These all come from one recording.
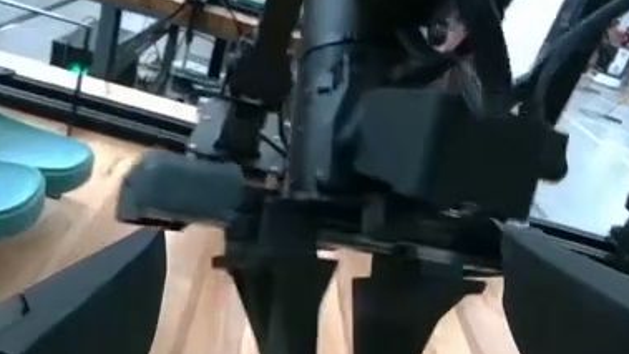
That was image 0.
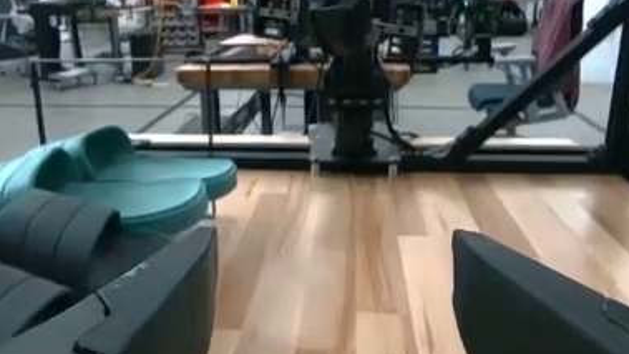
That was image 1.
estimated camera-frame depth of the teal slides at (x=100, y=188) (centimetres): 50.0
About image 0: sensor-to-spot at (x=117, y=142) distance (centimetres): 67.5
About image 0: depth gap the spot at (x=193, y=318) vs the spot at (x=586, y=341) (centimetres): 36.6
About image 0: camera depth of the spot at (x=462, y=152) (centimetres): 16.5
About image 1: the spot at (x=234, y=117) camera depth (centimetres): 218.9
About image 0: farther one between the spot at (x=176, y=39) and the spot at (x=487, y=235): spot at (x=176, y=39)
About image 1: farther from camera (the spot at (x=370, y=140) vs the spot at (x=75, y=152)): spot at (x=370, y=140)
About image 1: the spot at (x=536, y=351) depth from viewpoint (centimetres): 7.7
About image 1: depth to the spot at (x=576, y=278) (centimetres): 49.0
